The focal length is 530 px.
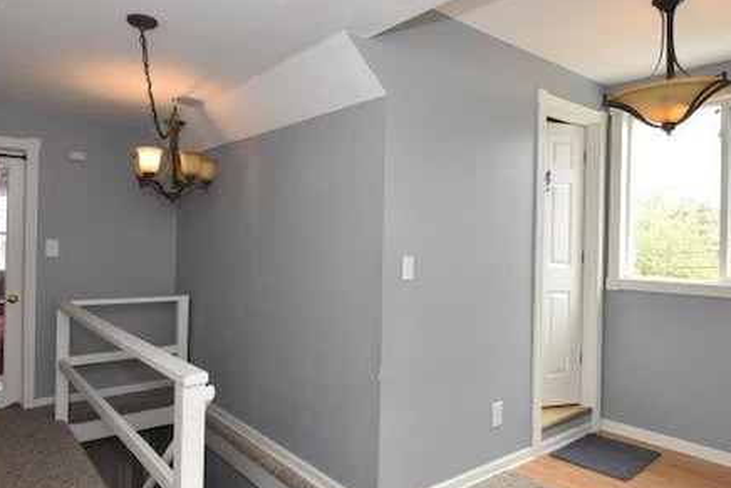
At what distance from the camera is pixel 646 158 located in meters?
3.79

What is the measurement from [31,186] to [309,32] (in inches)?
104

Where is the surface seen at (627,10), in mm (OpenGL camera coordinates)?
(1230, 1100, -2597)

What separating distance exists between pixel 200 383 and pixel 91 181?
2.98m

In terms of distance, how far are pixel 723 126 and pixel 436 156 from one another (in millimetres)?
2007

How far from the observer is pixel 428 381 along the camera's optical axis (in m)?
2.64

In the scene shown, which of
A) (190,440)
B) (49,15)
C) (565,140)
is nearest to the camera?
(190,440)

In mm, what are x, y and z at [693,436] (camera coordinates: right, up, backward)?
(2025, -1200, -3440)

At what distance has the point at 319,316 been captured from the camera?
2795 mm

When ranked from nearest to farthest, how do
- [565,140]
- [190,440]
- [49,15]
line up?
1. [190,440]
2. [49,15]
3. [565,140]

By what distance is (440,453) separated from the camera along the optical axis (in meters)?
2.70

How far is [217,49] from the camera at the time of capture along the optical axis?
2.58 metres

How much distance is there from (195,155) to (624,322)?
307cm

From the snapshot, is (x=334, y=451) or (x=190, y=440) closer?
(x=190, y=440)

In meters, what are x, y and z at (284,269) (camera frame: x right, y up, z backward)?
(-0.48, -0.15, -3.06)

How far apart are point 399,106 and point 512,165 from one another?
35.6 inches

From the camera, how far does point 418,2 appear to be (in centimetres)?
207

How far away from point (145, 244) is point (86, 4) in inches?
98.4

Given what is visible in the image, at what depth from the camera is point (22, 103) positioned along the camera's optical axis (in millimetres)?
3477

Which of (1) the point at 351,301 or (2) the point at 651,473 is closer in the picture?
(1) the point at 351,301

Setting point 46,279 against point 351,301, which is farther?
point 46,279

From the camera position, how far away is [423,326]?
2613 millimetres

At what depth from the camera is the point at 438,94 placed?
2676mm
